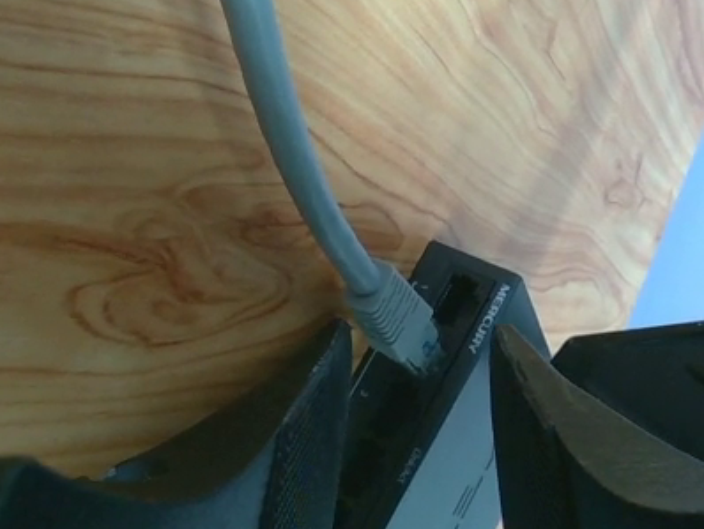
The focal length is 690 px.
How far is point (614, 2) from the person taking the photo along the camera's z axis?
0.217 metres

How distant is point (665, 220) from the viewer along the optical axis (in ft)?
1.407

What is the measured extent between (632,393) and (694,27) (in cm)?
23.4

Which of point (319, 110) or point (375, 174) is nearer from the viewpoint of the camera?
point (319, 110)

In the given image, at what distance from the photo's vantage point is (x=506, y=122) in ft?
0.604

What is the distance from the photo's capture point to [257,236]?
0.394ft

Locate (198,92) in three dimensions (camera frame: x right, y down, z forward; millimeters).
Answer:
(-21, -24, 98)

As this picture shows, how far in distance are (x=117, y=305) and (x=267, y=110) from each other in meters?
0.035

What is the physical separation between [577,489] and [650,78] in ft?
0.871

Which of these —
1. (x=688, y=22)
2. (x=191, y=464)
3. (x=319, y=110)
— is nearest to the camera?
(x=191, y=464)

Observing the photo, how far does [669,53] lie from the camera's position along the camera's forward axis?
0.295 m

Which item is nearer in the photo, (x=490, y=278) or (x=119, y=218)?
(x=119, y=218)

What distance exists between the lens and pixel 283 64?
0.309ft

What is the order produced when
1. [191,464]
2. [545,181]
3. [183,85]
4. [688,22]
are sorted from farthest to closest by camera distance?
[688,22], [545,181], [183,85], [191,464]

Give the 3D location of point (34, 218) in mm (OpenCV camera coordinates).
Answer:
(-38, -6, 86)

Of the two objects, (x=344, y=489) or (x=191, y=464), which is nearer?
(x=191, y=464)

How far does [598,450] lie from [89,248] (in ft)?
0.226

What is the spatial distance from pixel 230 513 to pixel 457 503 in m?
0.132

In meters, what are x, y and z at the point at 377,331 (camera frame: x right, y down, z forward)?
(0.005, 0.013, 0.138)

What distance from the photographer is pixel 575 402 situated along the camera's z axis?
3.78 inches

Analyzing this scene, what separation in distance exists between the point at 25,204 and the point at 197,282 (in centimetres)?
3.3

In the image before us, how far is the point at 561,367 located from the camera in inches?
7.04

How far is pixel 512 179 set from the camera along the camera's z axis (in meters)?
0.201
